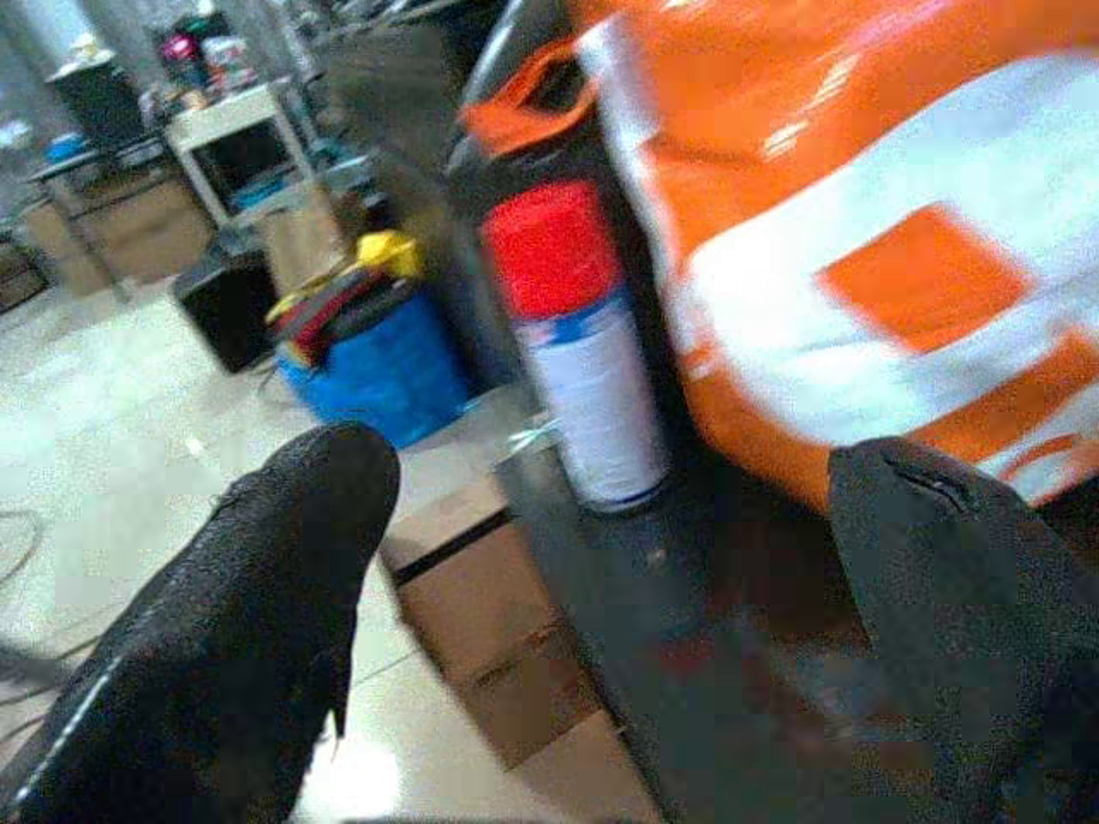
Query: Longest side of the spray can — how long? Use a full sentence.
Result: From one end to the other, the spray can is roughly 7.5 in.
Query: Range to the cardboard box at pixel (483, 617)? Use a full sentence.
Result: The camera sees the cardboard box at pixel (483, 617) at a depth of 32.7 in.
Query: I'd like to know the width of the spray can. Use a full sentence.
Result: From the image, the width of the spray can is estimated at 2.4 in.
Query: what is distance between the cardboard box at pixel (483, 617) and the orange bag at pixel (861, 179)
Use a full sentence.
Result: In the real scene, the cardboard box at pixel (483, 617) and the orange bag at pixel (861, 179) are separated by 27.5 in, point to point.
